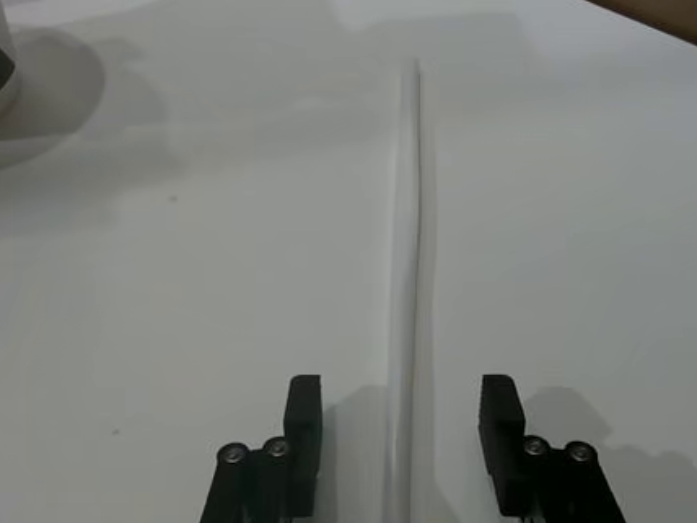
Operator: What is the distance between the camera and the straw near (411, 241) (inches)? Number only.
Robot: 9.0
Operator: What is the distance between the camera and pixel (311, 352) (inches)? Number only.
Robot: 7.9
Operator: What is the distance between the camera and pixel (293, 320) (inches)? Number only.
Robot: 8.1
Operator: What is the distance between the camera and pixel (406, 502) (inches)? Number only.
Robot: 6.8
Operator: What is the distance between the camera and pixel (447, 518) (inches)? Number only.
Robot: 6.8
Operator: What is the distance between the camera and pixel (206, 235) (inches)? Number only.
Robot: 8.8
